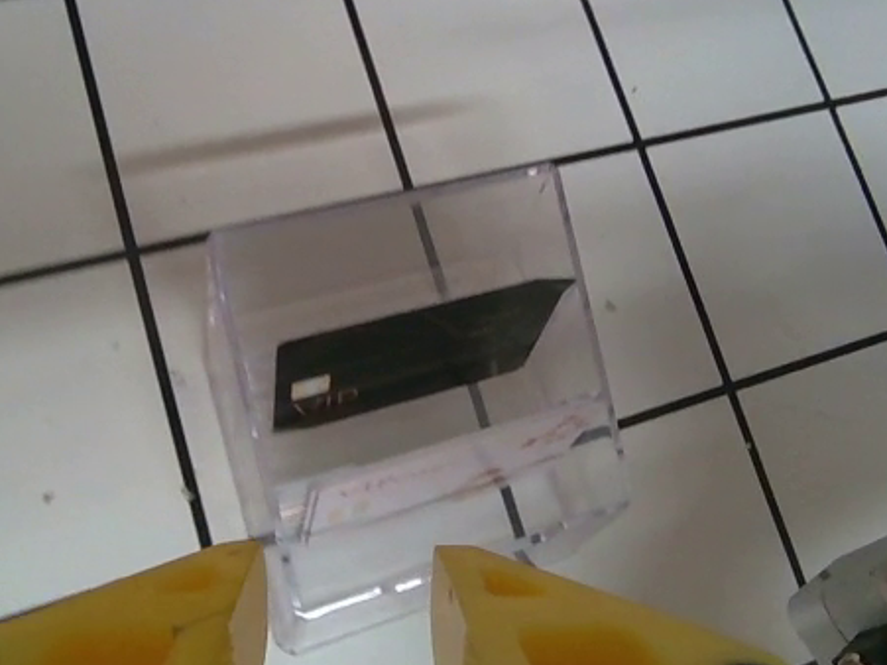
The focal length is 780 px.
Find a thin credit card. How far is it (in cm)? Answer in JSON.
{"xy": [378, 362], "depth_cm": 21.6}
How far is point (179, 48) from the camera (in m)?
0.275
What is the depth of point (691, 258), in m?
0.300
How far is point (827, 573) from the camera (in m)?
0.172
